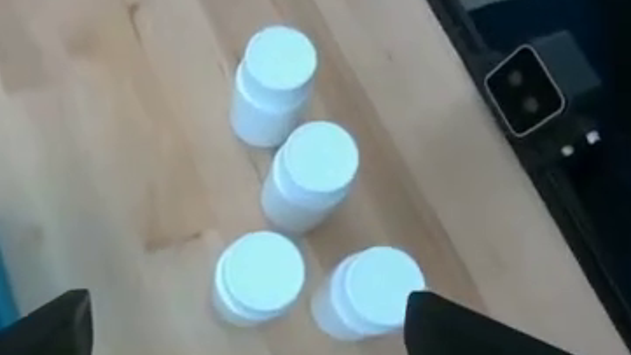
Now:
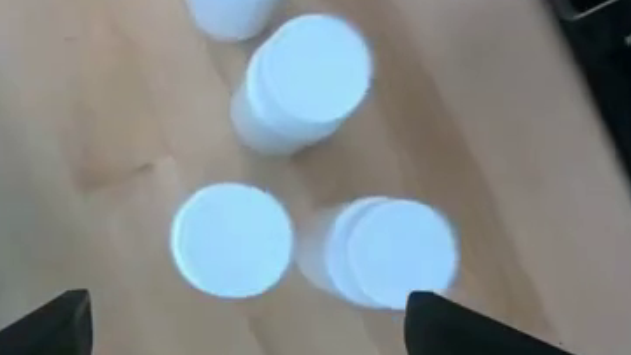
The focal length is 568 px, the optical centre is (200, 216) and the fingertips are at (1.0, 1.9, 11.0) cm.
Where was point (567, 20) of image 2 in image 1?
[515, 137]
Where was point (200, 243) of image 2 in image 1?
[238, 273]
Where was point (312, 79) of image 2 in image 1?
[317, 162]
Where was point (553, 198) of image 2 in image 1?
[517, 270]
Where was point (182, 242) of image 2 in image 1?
[224, 277]
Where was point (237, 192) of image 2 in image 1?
[266, 237]
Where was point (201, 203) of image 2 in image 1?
[239, 245]
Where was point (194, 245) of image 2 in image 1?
[234, 275]
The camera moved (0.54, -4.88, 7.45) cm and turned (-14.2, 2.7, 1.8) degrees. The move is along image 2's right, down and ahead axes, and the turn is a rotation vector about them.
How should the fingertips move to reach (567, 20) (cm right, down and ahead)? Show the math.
Same point in image 1: (515, 137)
Lens distortion: small
With the camera's turn undone = (515, 137) rotated by (14.2, -2.7, -1.8) degrees = (496, -21)
Disparity in x = 496 − 567 = -71 px
Pixels from centre = 496 − 200 = 296 px
Depth = (focal length × move right − pixels from centre × move ahead) / disparity = (568 × 0.54 − 296 × 7.45) / (-71) = (306.72 − 2205.2) / (-71) = -1898.48 / (-71) = 26.7 cm
Right of the camera ≈ 17.4 cm
Down from the camera ≈ -9.4 cm
From the fingertips = (right, down, depth) − fingertips = (17.4, -9.4, 26.7) − (1.0, 1.9, 11.0) = (16.4, -11.3, 15.7) cm
Would the fingertips close on that exact spot? no
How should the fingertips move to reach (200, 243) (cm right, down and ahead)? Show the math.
Same point in image 1: (238, 273)
Lens distortion: small
With the camera's turn undone = (238, 273) rotated by (14.2, -2.7, -1.8) degrees = (211, 131)
Disparity in y = 131 − 243 = -112 px
Pixels from centre = 131 − 216 = -85 px
Depth = (focal length × move down − pixels from centre × move ahead) / disparity = (568 × (-4.88) − (-85) × 7.45) / (-112) = (-2771.84 − (-633.25)) / (-112) = -2138.59 / (-112) = 19.1 cm
Right of the camera = (x − centre x) × depth / focal length = (200 − 200) × 19.1 / 568 = 0.0 cm
Down from the camera = (y − centre y) × depth / focal length = (243 − 216) × 19.1 / 568 = 0.9 cm
From the fingertips = (right, down, depth) − fingertips = (0.0, 0.9, 19.1) − (1.0, 1.9, 11.0) = (-1.0, -1.0, 8.1) cm
Would the fingertips close on that exact spot? no
